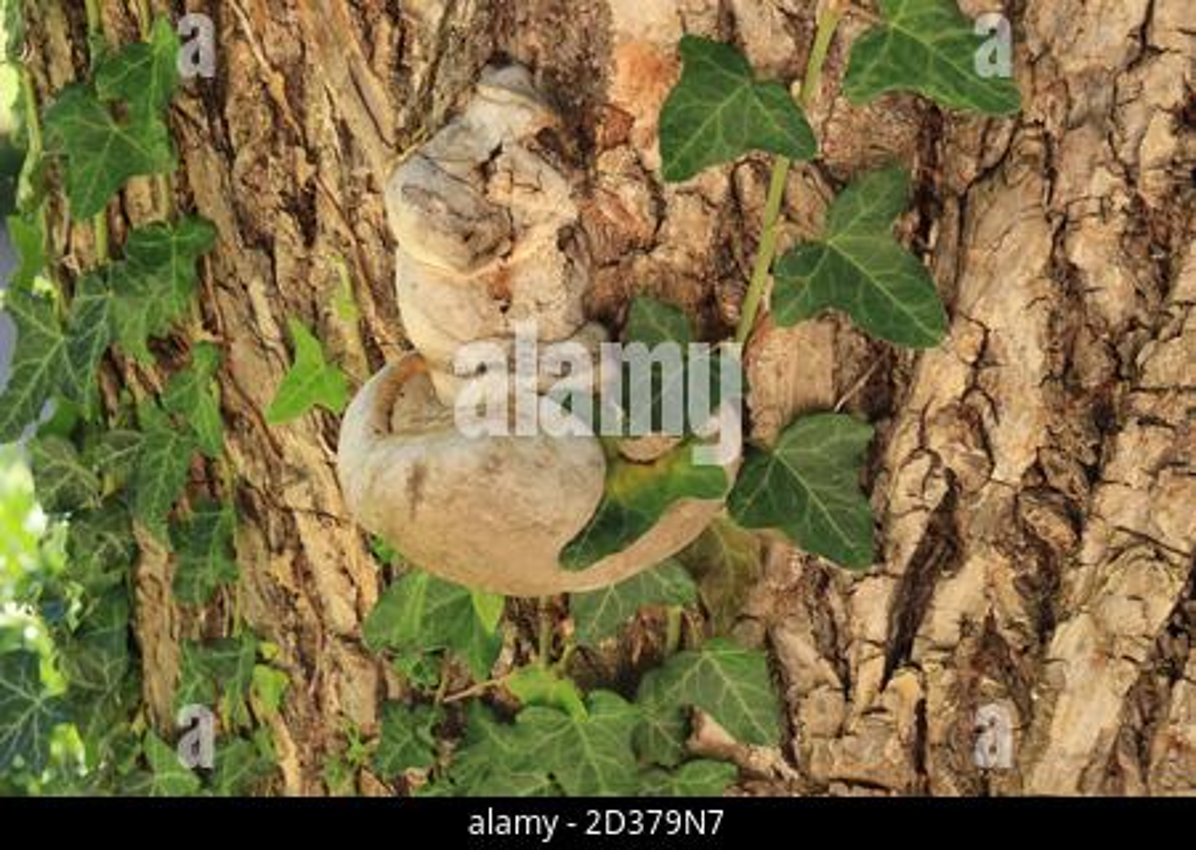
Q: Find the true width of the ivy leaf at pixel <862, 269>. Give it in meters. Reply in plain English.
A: That'd be about 0.056 m.
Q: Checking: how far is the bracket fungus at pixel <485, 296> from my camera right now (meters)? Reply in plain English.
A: Depth: 0.872 m.
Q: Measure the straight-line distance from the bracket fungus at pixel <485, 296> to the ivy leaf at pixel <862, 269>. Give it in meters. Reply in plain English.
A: Approximately 0.132 m.
